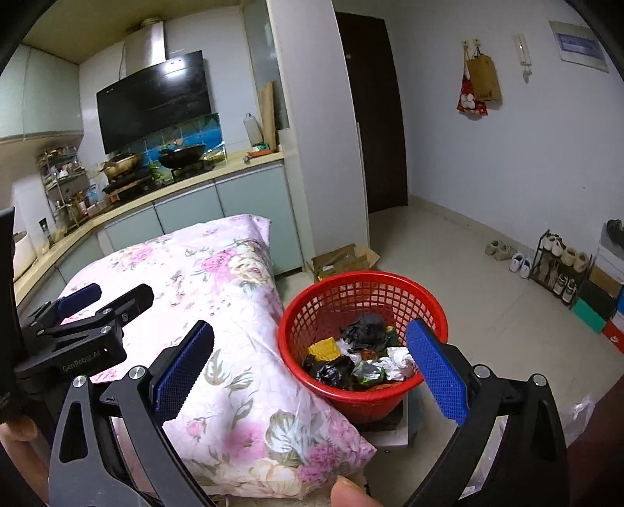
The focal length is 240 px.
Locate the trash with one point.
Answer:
(358, 359)

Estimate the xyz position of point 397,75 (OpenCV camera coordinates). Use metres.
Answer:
(0.836, -1.712, 1.685)

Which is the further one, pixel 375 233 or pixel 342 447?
pixel 375 233

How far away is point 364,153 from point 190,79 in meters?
1.58

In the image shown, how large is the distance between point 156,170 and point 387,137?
1.99 meters

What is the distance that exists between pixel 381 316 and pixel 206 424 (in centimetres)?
27.3

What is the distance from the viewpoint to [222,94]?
134.9 cm

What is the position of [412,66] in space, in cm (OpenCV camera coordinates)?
(90.8, -167.2, 147.4)

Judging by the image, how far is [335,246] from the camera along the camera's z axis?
48.75 inches

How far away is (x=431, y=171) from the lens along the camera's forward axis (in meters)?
1.92

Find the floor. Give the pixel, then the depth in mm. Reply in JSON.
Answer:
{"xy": [448, 273], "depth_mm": 1287}

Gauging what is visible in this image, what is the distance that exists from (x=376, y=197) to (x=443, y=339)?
7.094ft

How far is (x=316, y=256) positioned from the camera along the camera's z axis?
122.6 centimetres

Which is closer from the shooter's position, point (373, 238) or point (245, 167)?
point (245, 167)

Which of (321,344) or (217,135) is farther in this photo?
(217,135)

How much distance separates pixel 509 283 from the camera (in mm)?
1071

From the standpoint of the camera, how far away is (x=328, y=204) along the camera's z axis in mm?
1118

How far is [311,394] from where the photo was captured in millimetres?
208

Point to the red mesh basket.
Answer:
[362,289]

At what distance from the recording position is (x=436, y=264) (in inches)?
54.82
